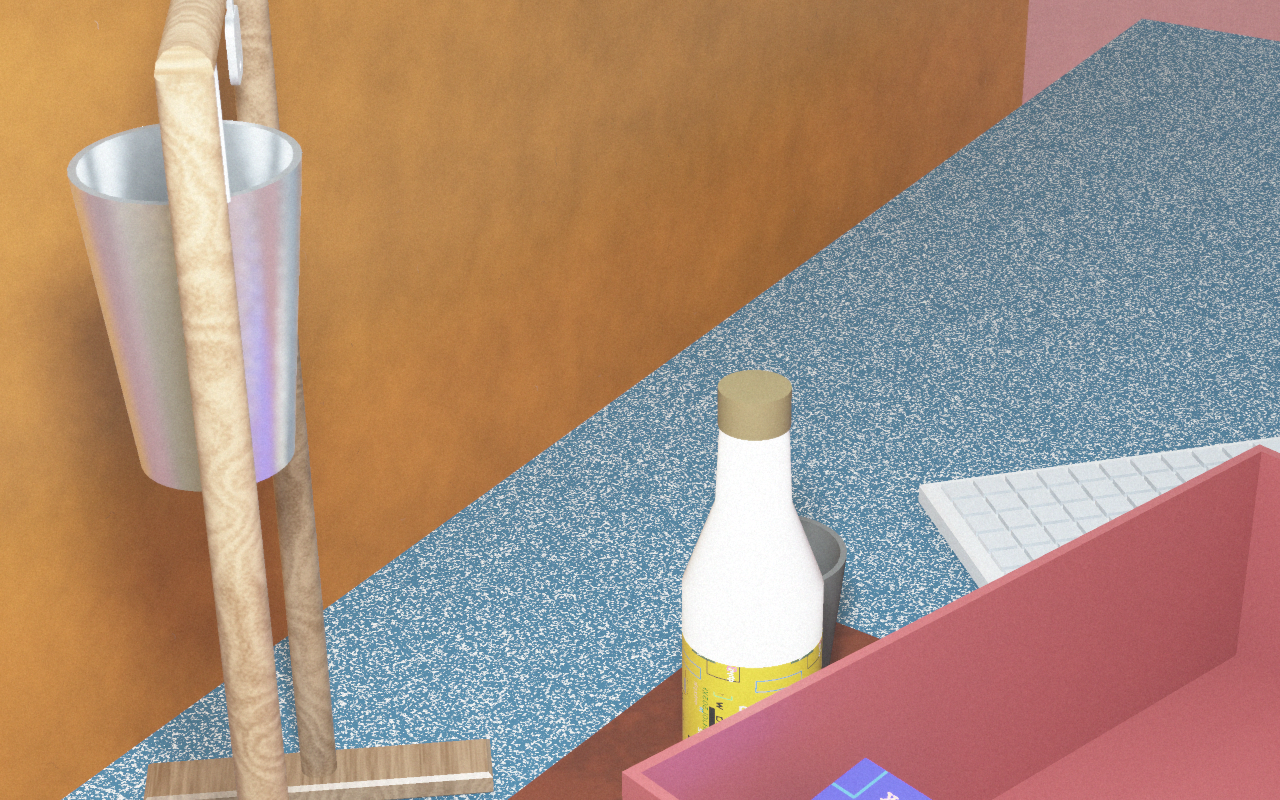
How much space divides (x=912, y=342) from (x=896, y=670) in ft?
1.78

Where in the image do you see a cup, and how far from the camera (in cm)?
[152,290], 76.6 cm

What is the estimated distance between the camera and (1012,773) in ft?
3.50

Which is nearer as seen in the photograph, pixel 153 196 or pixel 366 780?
pixel 153 196

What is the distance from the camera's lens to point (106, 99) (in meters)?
1.16

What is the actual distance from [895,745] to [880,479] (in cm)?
35.6

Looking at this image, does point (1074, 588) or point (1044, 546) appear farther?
point (1044, 546)

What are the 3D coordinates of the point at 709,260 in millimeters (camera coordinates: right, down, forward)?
(52, -105, 1734)

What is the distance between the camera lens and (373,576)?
1.25m

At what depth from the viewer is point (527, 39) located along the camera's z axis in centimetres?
145.8

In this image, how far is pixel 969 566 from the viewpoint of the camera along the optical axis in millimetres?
1237

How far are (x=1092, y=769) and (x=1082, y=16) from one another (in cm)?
363.0

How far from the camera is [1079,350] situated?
4.860 feet

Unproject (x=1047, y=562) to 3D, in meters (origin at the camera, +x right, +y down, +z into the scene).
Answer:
(0.180, 0.072, 1.023)

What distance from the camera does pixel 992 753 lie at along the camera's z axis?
104.8 cm

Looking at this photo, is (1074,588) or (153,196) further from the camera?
(1074,588)

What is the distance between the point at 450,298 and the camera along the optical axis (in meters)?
1.46

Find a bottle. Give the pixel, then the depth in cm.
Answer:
[749, 565], 94.8 cm

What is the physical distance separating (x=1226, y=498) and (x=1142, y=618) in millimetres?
72
